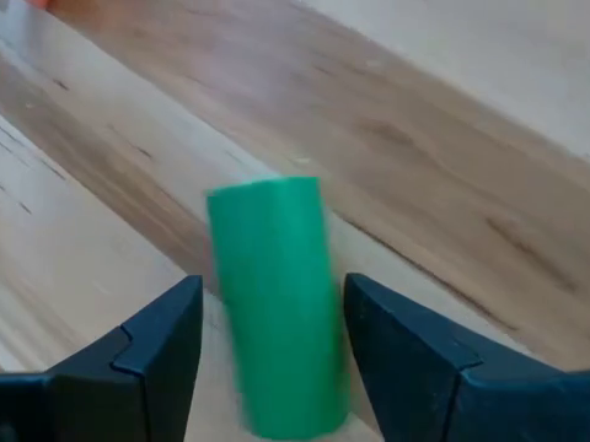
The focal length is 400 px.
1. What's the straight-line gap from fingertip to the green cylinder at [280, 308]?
around 0.010 meters
